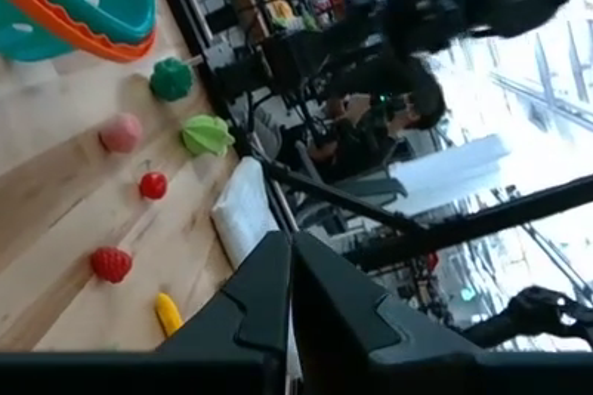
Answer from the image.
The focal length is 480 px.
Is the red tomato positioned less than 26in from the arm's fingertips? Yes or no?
Yes

